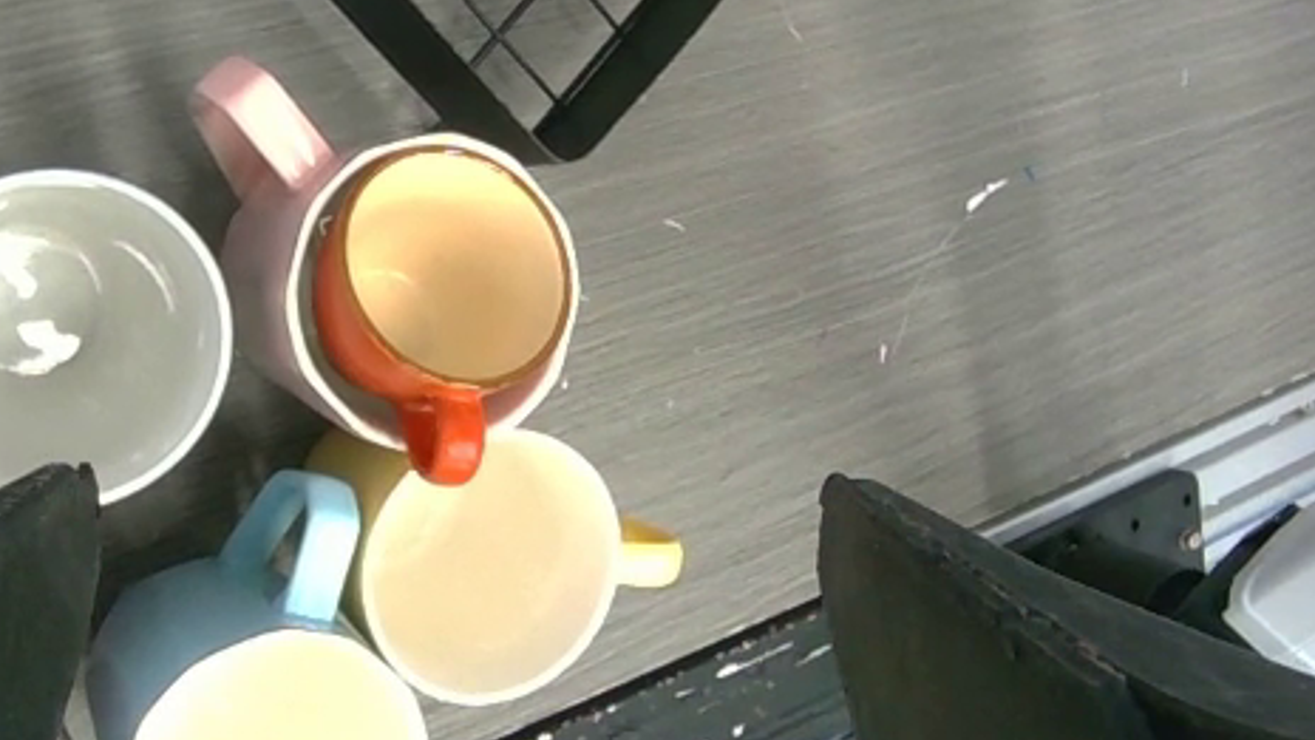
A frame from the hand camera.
If tape were laid horizontally from the left edge of the picture, which would it reach using less tape, the yellow mug near (497, 559) or the light blue mug near (253, 715)?
The light blue mug

If a sheet slid horizontally across the camera's lens and covered the yellow mug near (497, 559) before the pink mug near (287, 171), which side did it come in from, left or right?
Right

